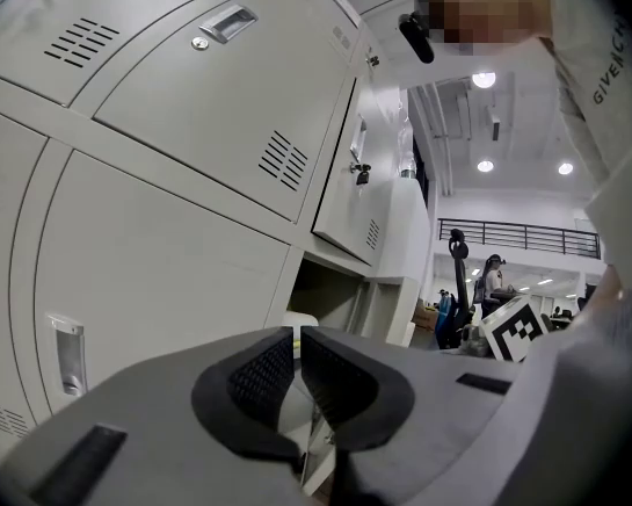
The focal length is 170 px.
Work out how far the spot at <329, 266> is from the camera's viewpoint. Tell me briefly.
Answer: Estimated at 0.342 m.
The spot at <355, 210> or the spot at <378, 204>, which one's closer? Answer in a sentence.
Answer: The spot at <355, 210> is nearer.
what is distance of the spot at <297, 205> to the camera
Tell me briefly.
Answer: Looks like 0.242 m.
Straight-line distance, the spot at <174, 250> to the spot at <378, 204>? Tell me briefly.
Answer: Roughly 0.441 m.
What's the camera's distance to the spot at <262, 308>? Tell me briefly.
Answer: Roughly 0.223 m.
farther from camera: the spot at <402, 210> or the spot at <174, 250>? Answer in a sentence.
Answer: The farther one is the spot at <402, 210>.
